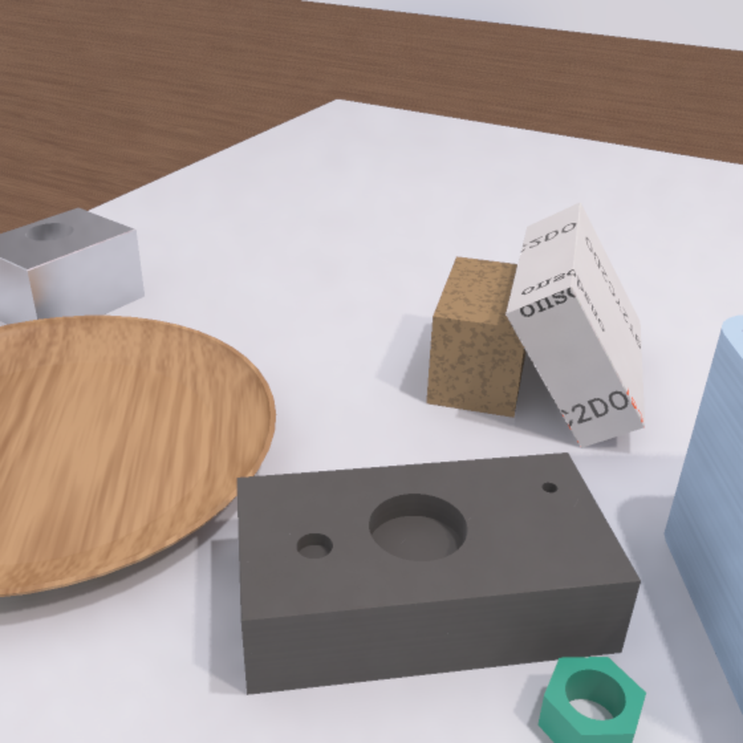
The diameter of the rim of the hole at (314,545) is 0.01 metres.
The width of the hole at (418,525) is 0.03 metres.
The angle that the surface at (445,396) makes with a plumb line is 0°.
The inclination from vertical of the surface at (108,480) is 90°.
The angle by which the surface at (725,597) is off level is 90°.
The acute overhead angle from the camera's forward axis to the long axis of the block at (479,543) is 80°.
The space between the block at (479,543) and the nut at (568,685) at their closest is 0.01 metres.
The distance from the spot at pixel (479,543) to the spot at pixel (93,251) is 0.27 metres.
